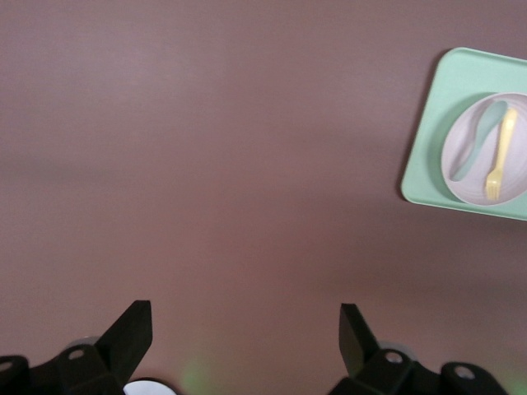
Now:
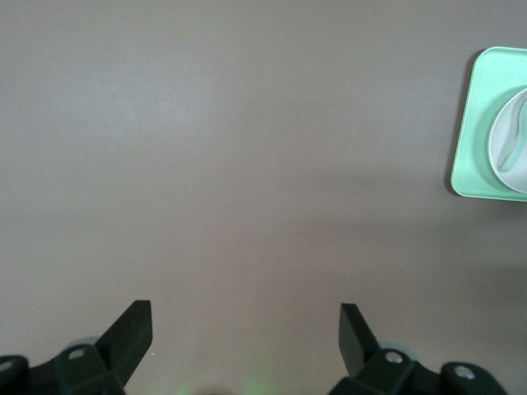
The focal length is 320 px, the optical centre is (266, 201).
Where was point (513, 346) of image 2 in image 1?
[442, 347]
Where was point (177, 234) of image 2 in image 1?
[110, 218]
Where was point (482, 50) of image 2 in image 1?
[449, 49]
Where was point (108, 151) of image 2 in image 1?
[32, 123]
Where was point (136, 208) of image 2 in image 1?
[65, 189]
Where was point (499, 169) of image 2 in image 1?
[451, 178]
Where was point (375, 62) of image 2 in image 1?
[333, 51]
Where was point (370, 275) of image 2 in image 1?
[311, 273]
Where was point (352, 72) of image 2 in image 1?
[308, 59]
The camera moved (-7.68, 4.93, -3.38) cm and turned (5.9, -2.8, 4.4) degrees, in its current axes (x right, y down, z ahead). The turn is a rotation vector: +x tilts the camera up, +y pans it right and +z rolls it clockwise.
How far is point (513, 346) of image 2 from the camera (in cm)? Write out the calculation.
In image 1: (442, 347)
Lens distortion: small
Without the rotation = (442, 347) rotated by (-5.9, 2.8, -4.4) degrees = (486, 378)
Disparity in y = 378 - 346 = 32 px
Pixels from centre = 378 - 201 = 177 px
Depth = (focal length * move down - pixels from centre * move ahead) / disparity = (320 * 4.93 - 177 * (-3.38)) / 32 = (1577.6 - (-598.26)) / 32 = 2175.86 / 32 = 68.0 cm
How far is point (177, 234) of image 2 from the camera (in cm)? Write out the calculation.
In image 1: (110, 218)
Lens distortion: small
Without the rotation = (110, 218) rotated by (-5.9, 2.8, -4.4) degrees = (130, 262)
Disparity in x = 130 - 177 = -47 px
Pixels from centre = 130 - 266 = -136 px
Depth = (focal length * move right - pixels from centre * move ahead) / disparity = (320 * (-7.68) - (-136) * (-3.38)) / (-47) = (-2457.6 - 459.68) / (-47) = -2917.28 / (-47) = 62.1 cm
